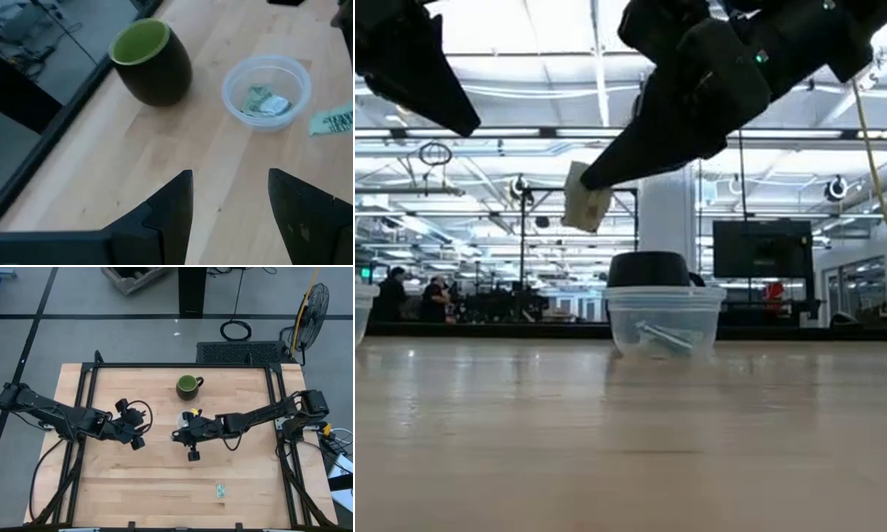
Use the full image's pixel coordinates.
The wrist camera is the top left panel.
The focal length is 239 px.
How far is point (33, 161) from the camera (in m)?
0.372
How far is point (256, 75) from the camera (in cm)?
34.2
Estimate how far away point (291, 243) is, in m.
0.085
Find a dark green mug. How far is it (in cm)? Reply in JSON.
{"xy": [151, 61], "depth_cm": 29.2}
